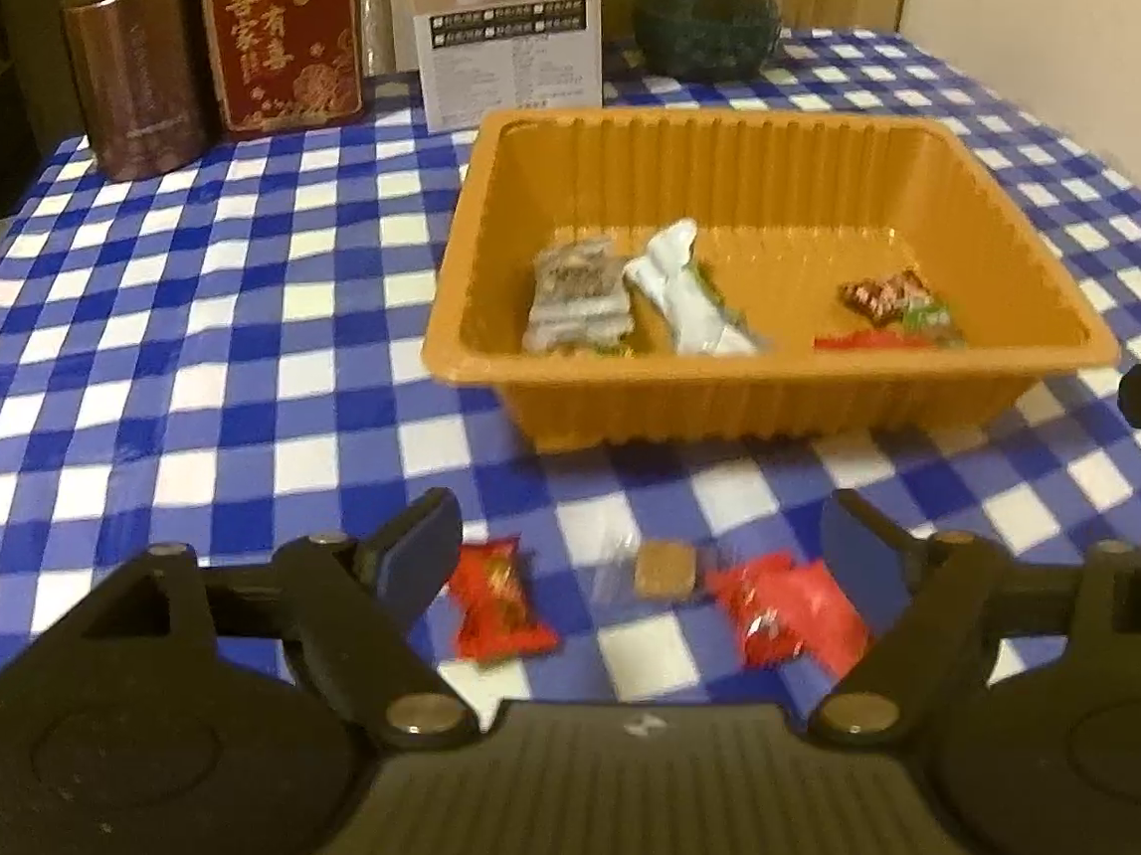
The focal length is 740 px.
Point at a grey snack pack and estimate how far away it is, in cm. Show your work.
Location: (577, 293)
Opposite edges: (532, 294), (630, 293)
Apparent size = √((630 − 532)² + (294 − 293)²) = 98 px
Physical size ≈ 4.3 cm
Depth = focal length × physical size / apparent size = 740 × 4.3 / 98 = 32.5 cm
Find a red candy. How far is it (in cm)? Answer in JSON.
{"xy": [498, 598], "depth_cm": 22.5}
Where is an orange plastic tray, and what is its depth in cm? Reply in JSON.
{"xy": [763, 169], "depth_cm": 41.4}
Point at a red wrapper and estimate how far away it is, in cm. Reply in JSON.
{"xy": [787, 610], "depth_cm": 22.6}
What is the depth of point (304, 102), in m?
0.490
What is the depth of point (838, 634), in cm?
21.4
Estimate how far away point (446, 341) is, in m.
0.249
